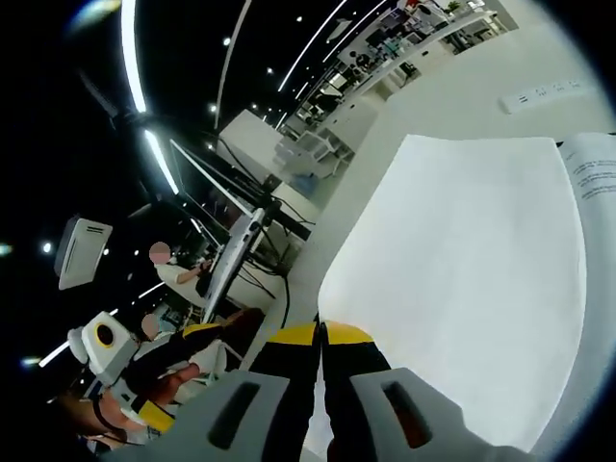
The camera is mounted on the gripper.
The spot at 295,171 vs the spot at 460,133: is the first one nearer the camera?
(a) Yes
(b) No
Answer: (b) No
Would you say the spot at 335,159 sits under 7.4 ft away from the camera?
(a) No
(b) Yes
Answer: (a) No
Identify the one closer to the camera: the spot at 341,119 or the spot at 373,112.
(a) the spot at 373,112
(b) the spot at 341,119
Answer: (a) the spot at 373,112
how far away is the spot at 254,136 from the camera in this shot
(a) 6 ft
(b) 55 ft
(c) 13 ft
(d) 27 ft
Answer: (c) 13 ft
how far away is the spot at 295,171 from the spot at 373,112
(a) 5 ft
(b) 11 ft
(c) 3 ft
(d) 7 ft
Answer: (d) 7 ft
